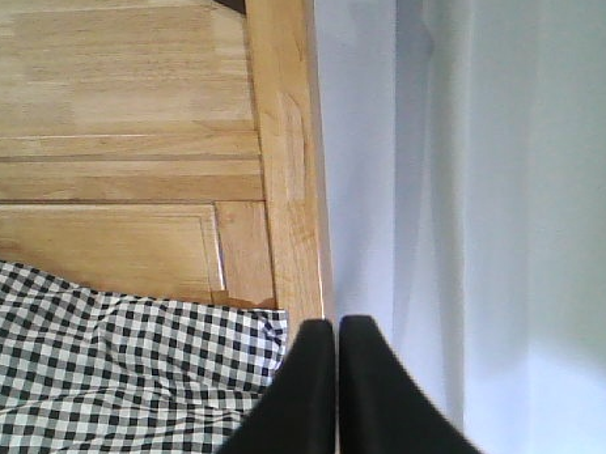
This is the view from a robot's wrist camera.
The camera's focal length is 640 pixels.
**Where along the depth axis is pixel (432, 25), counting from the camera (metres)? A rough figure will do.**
Approx. 0.74 m.

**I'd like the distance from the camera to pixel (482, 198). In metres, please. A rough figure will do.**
Approx. 0.76 m.

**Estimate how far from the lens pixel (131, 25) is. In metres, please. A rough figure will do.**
Approx. 0.70 m.

